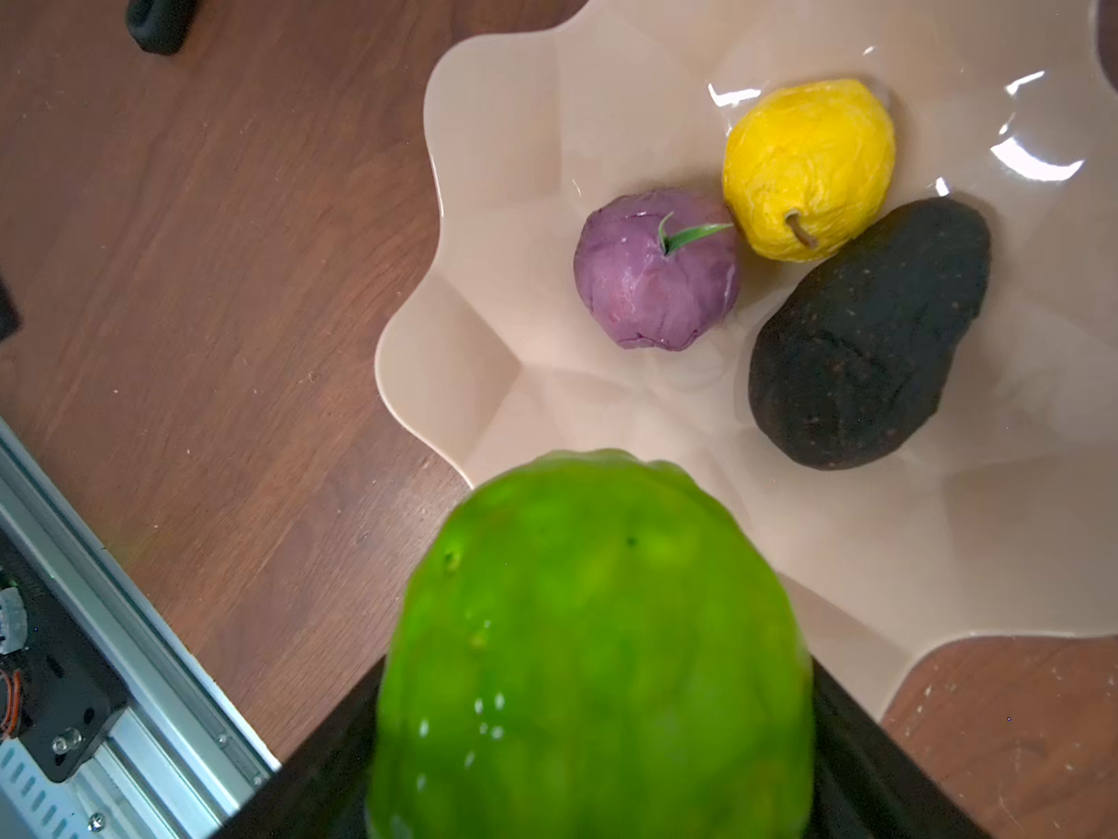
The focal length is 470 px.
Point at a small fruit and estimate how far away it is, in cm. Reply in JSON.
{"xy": [808, 164], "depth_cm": 15.1}
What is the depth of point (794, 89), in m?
0.161
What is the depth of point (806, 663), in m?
0.077
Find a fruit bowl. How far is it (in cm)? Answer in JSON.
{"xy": [1008, 528], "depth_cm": 14.7}
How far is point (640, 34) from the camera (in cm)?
17.5
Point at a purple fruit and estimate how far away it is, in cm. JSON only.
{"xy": [654, 257], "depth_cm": 16.2}
